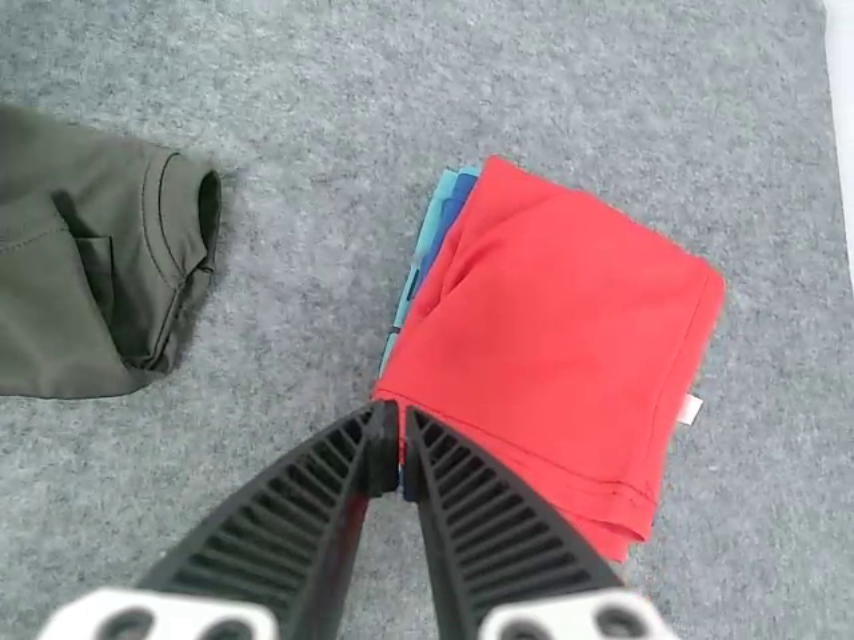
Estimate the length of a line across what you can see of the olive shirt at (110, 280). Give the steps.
Real size ~ 13.0 cm
Edge pixels: (110, 135), (110, 396)
Size in the image = 396 - 135 = 261 px
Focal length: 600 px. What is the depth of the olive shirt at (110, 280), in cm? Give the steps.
Distance = focal length * real size / size in the image = 600 * 13.0 / 261 = 29.9 cm
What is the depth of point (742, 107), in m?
0.469
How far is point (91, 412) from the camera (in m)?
0.278
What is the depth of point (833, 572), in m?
0.415
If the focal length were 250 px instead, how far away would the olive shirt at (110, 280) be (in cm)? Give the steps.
Distance = focal length * real size / size in the image = 250 * 13.0 / 261 = 12.5 cm
